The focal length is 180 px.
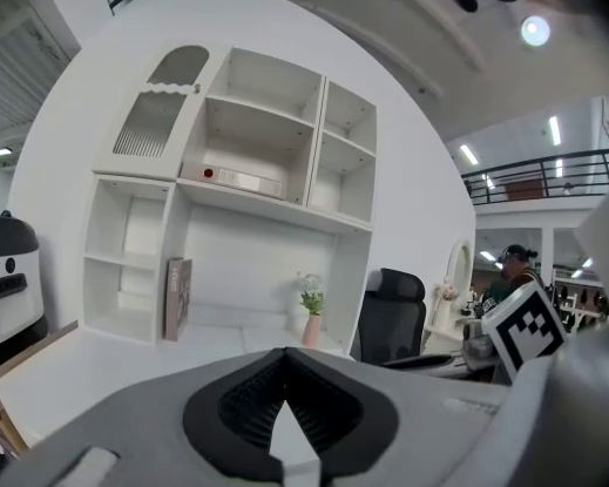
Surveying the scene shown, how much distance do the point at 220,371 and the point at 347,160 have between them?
2.861 ft

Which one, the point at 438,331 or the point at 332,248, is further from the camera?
the point at 438,331

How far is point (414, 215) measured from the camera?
3.917ft

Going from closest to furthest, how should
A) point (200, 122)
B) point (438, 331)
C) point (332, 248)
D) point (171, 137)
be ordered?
point (171, 137) < point (200, 122) < point (332, 248) < point (438, 331)

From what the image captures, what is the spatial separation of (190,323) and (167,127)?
0.74 metres

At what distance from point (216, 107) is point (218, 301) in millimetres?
764

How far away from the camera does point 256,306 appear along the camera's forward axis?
0.74 meters

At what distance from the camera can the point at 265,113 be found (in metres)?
0.55

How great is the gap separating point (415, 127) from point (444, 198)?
67.3cm

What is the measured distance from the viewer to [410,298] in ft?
3.17

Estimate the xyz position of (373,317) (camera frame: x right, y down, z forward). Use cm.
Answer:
(37.9, 39.0, 87.9)

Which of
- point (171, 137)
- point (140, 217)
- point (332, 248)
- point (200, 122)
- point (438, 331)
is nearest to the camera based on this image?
point (171, 137)

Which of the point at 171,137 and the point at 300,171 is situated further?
the point at 300,171

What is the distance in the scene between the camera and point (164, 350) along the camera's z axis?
1.255ft

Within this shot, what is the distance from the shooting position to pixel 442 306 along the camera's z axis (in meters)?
1.29

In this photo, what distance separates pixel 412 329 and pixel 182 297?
1228mm

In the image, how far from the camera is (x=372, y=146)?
0.75 meters

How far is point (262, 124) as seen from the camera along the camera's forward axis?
61.3 centimetres

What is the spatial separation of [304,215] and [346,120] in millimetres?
678

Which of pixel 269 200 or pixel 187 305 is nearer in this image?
pixel 269 200

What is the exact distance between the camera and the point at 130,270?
54.3cm

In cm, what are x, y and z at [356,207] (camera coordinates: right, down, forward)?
(23.3, -16.6, 79.1)

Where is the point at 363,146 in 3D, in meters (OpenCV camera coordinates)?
(0.290, -0.479, 0.811)
